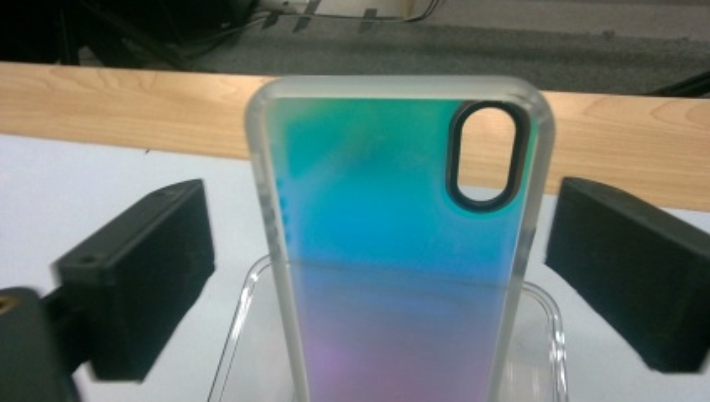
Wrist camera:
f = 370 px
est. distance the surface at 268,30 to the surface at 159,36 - 0.41 m
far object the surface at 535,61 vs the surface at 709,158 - The surface at 535,61
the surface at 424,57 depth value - 1.31 m
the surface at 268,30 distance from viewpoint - 1.51 m
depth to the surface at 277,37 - 1.48 m
